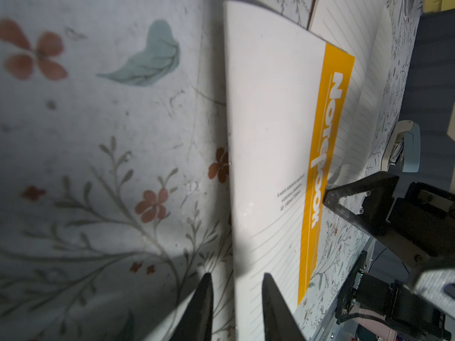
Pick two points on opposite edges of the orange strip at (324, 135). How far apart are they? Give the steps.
True span ≈ 19.5 cm
Edges: (298, 283), (340, 50)
Span in the image = √((340 - 298)² + (283 - 50)²) = 237 px
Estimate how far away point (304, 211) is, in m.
0.163
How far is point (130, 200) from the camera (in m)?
0.067
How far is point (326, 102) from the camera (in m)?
0.148
